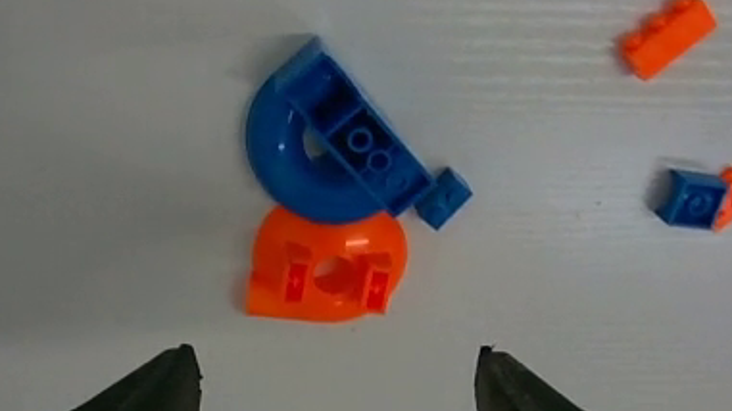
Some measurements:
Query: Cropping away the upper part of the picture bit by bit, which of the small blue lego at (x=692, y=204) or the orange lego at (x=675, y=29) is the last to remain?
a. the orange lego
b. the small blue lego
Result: b. the small blue lego
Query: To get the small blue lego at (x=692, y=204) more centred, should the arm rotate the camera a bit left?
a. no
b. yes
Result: a. no
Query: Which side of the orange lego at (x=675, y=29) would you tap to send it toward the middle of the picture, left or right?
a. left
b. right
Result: b. right
